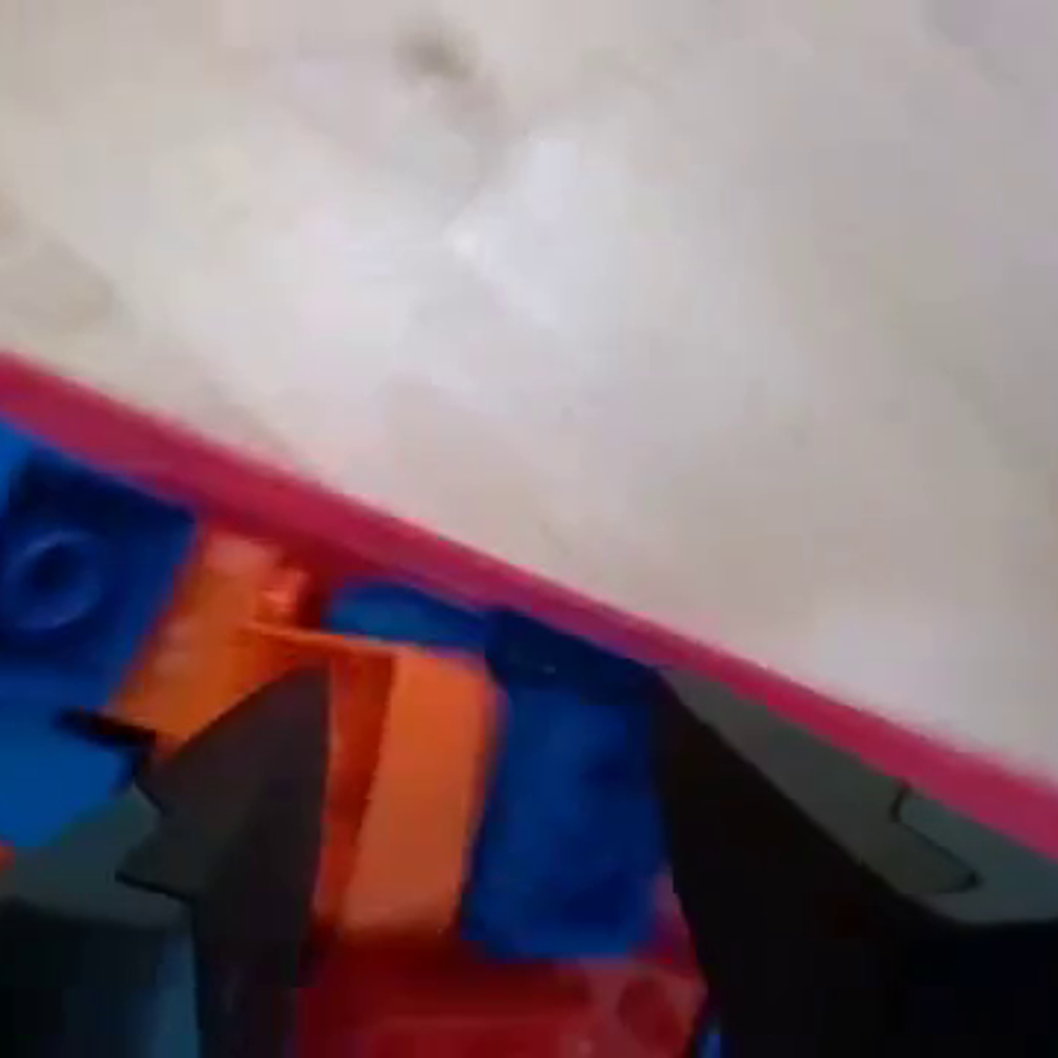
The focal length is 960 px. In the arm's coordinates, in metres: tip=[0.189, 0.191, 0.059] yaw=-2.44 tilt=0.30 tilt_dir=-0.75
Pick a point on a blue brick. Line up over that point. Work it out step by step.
Blue brick: at (577, 774)
Going straight down, the gripper lands at: (486, 685)
Offset right in the picture ≈ 0.012 m
Offset up in the picture ≈ -0.012 m
Picture right, in the arm's axes = (cos(yaw), sin(yaw)) = (cos(-2.44), sin(-2.44)) = (-0.764, -0.645)
Picture up, in the arm's axes = (-sin(yaw), cos(yaw)) = (0.645, -0.764)
Move = offset right × picture right + offset up × picture up = 0.012 × (-0.764, -0.645) + (-0.012) × (0.645, -0.764) = (-0.017, 0.001) m
New position = tip + move = (0.189, 0.191) + (-0.017, 0.001) = (0.172, 0.192) m
Distance to move = √((-0.017)² + 0.001²) = 0.017 m
Lined up to begin with (within 0.02 m)? 0.017 < 0.02, so yes
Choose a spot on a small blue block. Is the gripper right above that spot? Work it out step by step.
Small blue block: at (10, 589)
Going straight down, the gripper lands at: (486, 685)
Offset right in the picture ≈ -0.058 m
Offset up in the picture ≈ 0.011 m
Picture right, in the arm's axes = (cos(yaw), sin(yaw)) = (cos(-2.44), sin(-2.44)) = (-0.764, -0.645)
Picture up, in the arm's axes = (-sin(yaw), cos(yaw)) = (0.645, -0.764)
Move = offset right × picture right + offset up × picture up = -0.058 × (-0.764, -0.645) + 0.011 × (0.645, -0.764) = (0.051, 0.029) m
New position = tip + move = (0.189, 0.191) + (0.051, 0.029) = (0.240, 0.220) m
Distance to move = √(0.051² + 0.029²) = 0.059 m
Lined up (within 0.02 m)? 0.059 ≥ 0.02, so no
